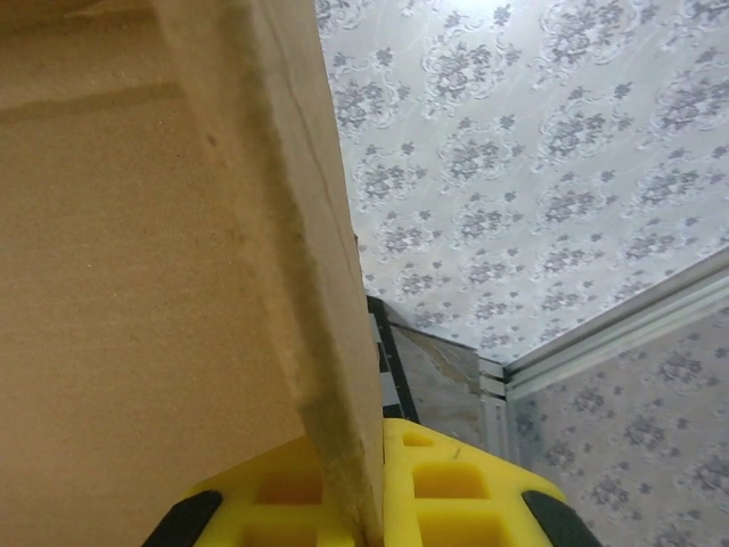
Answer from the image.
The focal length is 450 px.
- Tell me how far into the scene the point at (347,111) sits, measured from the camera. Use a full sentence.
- Seen from the camera, the point at (347,111) lies at a depth of 14.8 inches.
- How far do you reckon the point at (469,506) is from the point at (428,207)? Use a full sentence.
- Going straight from the point at (469,506) to the point at (428,207) covers 16.3 inches.
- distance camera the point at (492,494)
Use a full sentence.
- The distance between the lens and the point at (492,494) is 2.5 inches.
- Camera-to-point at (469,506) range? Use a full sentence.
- The z-distance from the camera to the point at (469,506) is 2.3 inches.
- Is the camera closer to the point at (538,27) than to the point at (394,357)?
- yes
